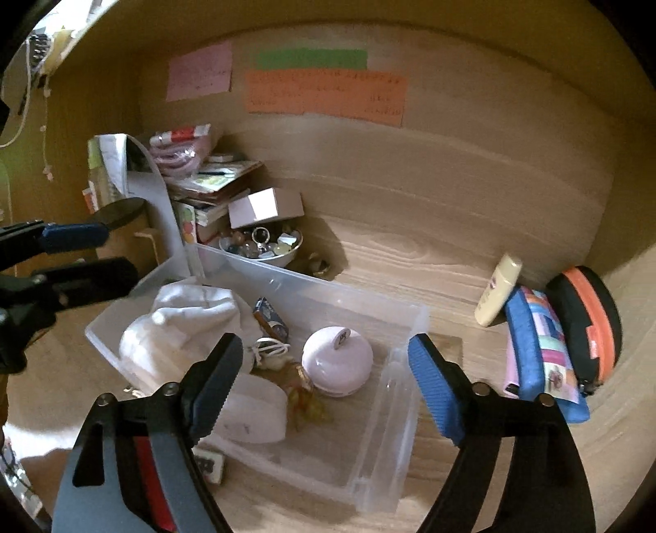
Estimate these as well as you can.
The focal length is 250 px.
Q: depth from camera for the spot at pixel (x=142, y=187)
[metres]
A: 0.255
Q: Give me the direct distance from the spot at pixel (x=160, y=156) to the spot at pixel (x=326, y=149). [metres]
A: 0.222
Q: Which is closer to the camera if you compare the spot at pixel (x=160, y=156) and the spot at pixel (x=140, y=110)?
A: spot at pixel (x=160, y=156)
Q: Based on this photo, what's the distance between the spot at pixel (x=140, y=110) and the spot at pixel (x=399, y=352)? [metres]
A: 0.586
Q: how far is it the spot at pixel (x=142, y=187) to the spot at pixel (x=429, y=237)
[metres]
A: 0.382
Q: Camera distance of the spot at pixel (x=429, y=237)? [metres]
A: 0.305
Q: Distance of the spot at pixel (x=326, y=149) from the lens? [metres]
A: 0.288
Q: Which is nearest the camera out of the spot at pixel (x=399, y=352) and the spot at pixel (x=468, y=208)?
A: spot at pixel (x=399, y=352)
